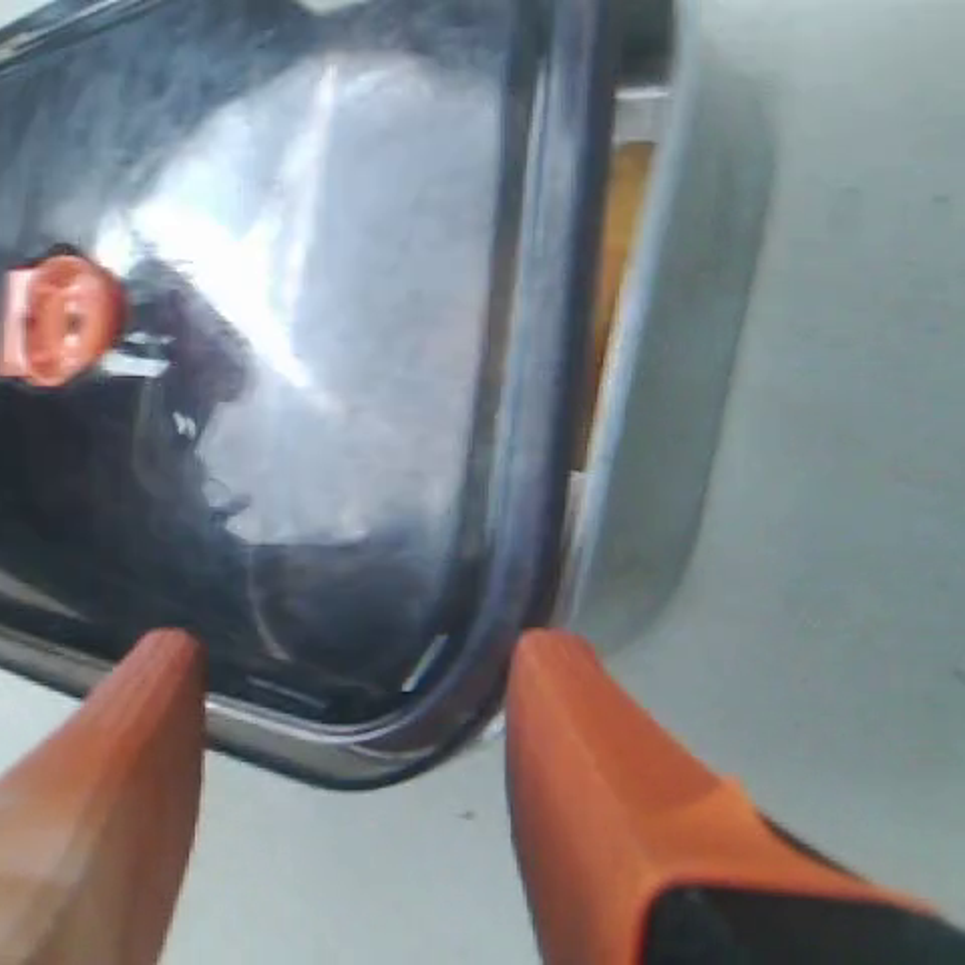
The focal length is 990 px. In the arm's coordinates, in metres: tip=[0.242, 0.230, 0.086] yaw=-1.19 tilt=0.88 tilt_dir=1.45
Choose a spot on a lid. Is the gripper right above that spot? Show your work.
Lid: pixel (238, 312)
Where the gripper would land: (760, 618)
Offset right in the picture: about -0.059 m
Offset up in the picture: about 0.057 m
Picture right, in the arm's axes = (cos(yaw), sin(yaw)) = (cos(-1.19), sin(-1.19)) = (0.372, -0.928)
Picture up, in the arm's axes = (-sin(yaw), cos(yaw)) = (0.928, 0.372)
Move = offset right * picture right + offset up * picture up = -0.059 * (0.372, -0.928) + 0.057 * (0.928, 0.372) = (0.031, 0.076) m
Target = tip + move = (0.242, 0.230) + (0.031, 0.076) = (0.273, 0.306) m
Length of the move = sqrt(0.031^2 + 0.076^2) = 0.082 m
Lined up (within 0.02 m)? 0.082 >= 0.02, so no
